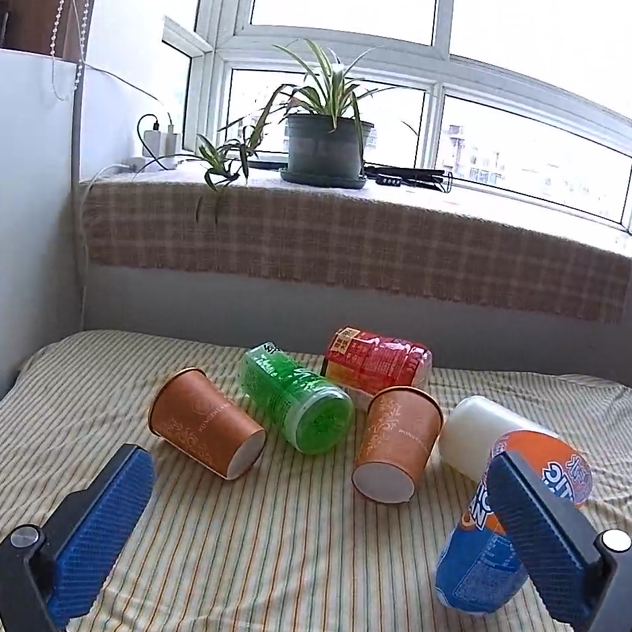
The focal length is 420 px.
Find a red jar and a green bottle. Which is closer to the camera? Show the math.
Red jar: at (375, 358), depth ≈ 38.6 cm
Green bottle: at (298, 404), depth ≈ 33.5 cm
Comparison: 33.5 < 38.6
Closer: green bottle
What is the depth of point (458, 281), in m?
0.58
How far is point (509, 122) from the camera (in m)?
1.14
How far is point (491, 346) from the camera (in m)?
0.62
